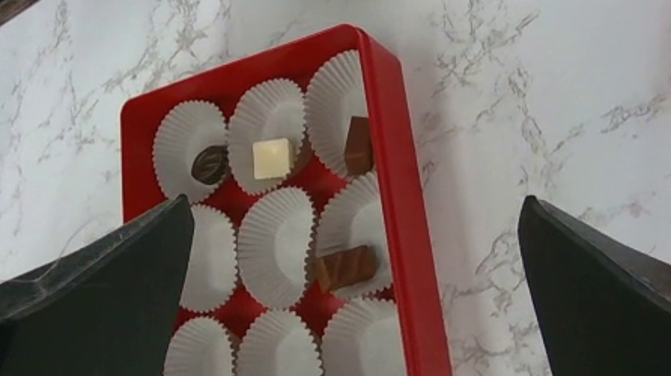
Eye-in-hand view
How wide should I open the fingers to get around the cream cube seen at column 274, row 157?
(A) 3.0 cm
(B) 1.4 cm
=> (A)
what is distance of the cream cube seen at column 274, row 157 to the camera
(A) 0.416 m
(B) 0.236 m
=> (A)
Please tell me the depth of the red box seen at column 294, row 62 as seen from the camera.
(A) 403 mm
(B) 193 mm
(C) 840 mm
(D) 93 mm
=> (A)
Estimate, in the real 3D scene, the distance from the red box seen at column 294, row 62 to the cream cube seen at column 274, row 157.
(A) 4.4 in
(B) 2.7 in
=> (B)
